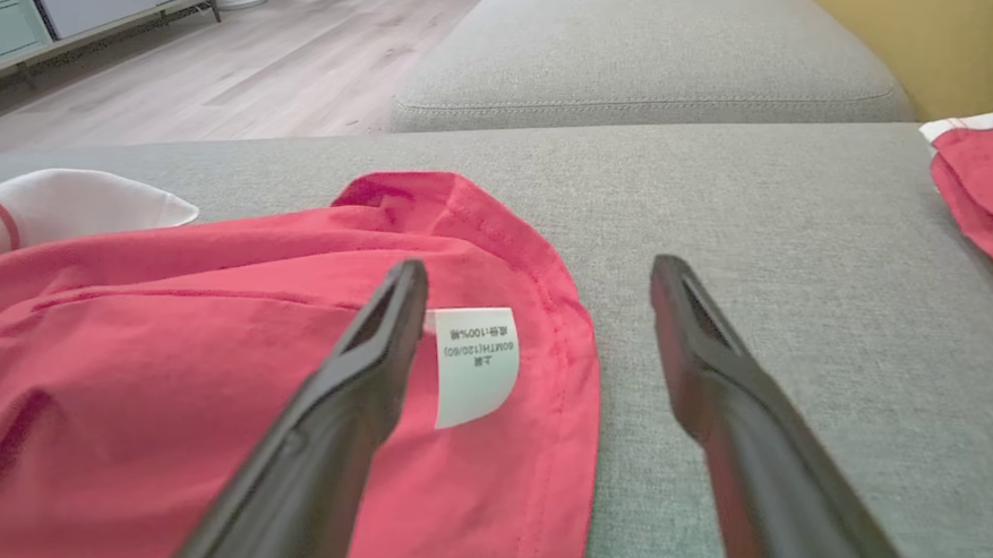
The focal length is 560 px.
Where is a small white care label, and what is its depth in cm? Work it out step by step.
Position in the image: (476, 361)
Edges: (473, 308), (479, 417)
Apparent size = √((479 − 473)² + (417 − 308)²) = 109 px
True size ≈ 3.2 cm
Depth = focal length × true size ÷ apparent size = 560 × 3.2 ÷ 109 = 16.4 cm
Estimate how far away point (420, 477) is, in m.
0.15
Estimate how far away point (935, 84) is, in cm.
53.4
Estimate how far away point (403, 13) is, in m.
2.58
